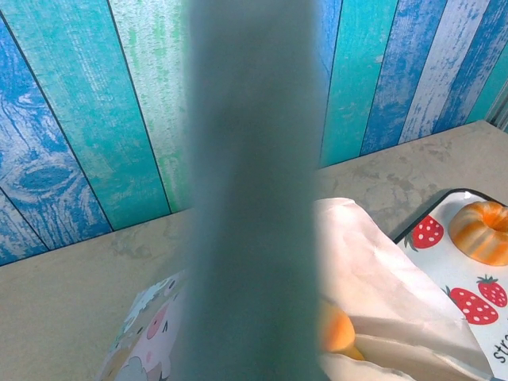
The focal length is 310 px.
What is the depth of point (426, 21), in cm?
47.6
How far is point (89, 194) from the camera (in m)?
0.441
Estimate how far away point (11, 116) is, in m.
0.342
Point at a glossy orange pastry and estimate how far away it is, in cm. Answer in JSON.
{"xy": [479, 228], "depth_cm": 41.2}
